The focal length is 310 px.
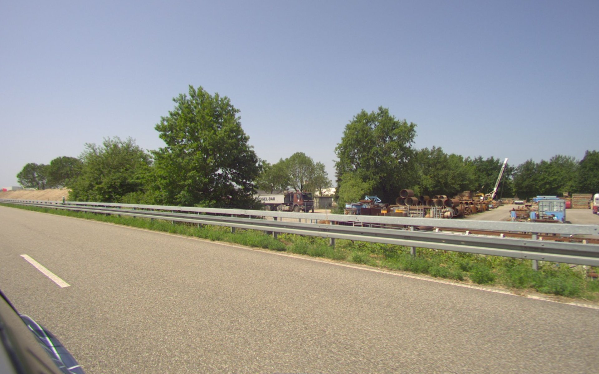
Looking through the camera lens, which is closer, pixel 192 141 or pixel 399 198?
pixel 192 141

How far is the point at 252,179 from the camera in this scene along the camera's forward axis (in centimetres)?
2163

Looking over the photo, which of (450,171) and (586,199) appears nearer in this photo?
(450,171)

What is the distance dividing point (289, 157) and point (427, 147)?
3044 cm

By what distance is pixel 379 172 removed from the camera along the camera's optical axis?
44.9 metres

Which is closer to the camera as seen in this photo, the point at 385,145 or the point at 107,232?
the point at 107,232

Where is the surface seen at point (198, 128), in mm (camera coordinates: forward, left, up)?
(17132, 5282, 3070)

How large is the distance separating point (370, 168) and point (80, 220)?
36239 mm

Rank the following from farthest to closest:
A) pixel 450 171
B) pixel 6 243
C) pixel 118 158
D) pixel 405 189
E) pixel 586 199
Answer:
pixel 586 199
pixel 450 171
pixel 405 189
pixel 118 158
pixel 6 243

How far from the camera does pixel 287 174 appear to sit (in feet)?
190

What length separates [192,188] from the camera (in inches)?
712

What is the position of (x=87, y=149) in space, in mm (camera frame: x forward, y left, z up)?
(27539, 18331, 3159)

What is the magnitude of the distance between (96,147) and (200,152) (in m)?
14.3

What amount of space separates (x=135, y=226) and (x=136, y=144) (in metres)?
19.7

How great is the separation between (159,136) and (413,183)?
40645 mm

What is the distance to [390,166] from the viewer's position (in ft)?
151

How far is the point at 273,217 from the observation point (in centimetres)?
842

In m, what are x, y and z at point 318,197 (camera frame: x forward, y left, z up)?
(70.96, -5.30, -2.51)

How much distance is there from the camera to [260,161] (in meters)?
19.6

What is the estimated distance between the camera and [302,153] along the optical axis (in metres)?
67.8

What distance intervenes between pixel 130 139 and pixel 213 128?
17.3m

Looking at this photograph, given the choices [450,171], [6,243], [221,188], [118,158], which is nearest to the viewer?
[6,243]

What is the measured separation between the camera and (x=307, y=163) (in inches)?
2516
